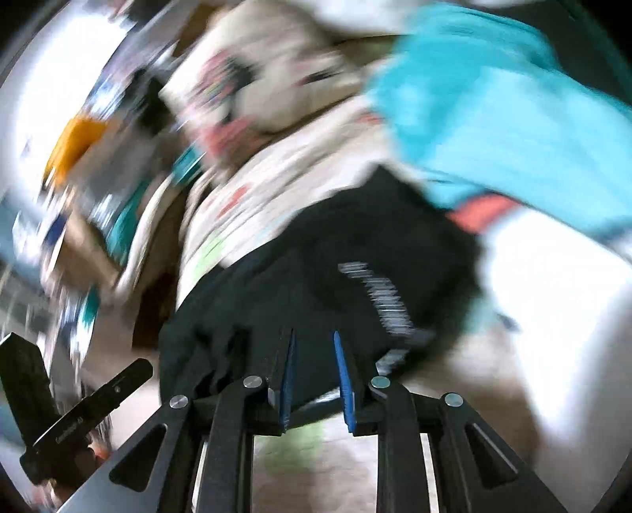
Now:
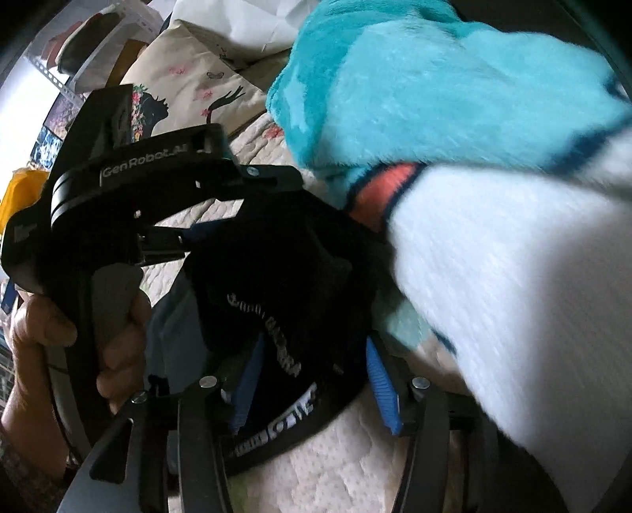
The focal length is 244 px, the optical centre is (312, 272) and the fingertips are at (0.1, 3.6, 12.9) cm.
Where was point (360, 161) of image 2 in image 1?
[471, 179]
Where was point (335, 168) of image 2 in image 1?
[445, 176]
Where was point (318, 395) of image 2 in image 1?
[406, 358]
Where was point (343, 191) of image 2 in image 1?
[445, 196]
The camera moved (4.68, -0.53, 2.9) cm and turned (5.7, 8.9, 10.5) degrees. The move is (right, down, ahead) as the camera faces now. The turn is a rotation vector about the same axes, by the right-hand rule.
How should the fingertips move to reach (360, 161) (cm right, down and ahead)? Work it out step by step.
Same point in image 1: (471, 179)
Lens distortion: too large to triangulate
Depth ≈ 11.6 cm
Right of the camera ≈ 2.5 cm
Down from the camera ≈ -5.8 cm
Offset = (right, down, depth) − fingertips = (2.5, -5.8, 11.6) − (0.1, 3.6, 12.9) = (2.4, -9.4, -1.3) cm
If I closed now, would that point be between the fingertips? no
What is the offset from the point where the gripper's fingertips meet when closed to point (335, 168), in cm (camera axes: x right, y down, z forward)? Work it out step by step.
Same point in image 1: (445, 176)
Lens distortion: too large to triangulate
Depth ≈ 14.9 cm
Right of the camera ≈ 1.5 cm
Down from the camera ≈ -6.8 cm
Offset = (right, down, depth) − fingertips = (1.5, -6.8, 14.9) − (0.1, 3.6, 12.9) = (1.4, -10.4, 2.0) cm
If I closed now, would that point be between the fingertips? no
